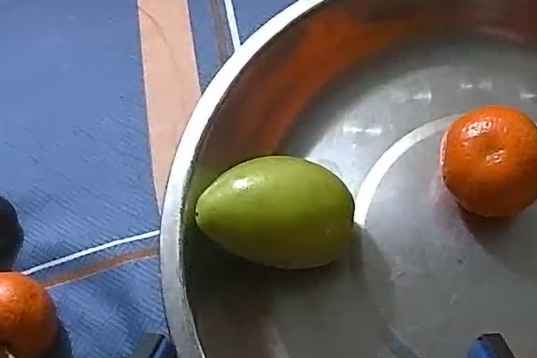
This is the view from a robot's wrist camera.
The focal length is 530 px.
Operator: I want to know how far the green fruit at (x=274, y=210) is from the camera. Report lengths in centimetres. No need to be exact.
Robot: Roughly 16 cm.
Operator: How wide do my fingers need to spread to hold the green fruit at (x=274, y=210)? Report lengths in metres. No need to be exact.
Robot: Somewhere near 0.04 m.
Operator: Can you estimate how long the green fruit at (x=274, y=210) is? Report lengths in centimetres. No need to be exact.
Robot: Probably 5 cm.
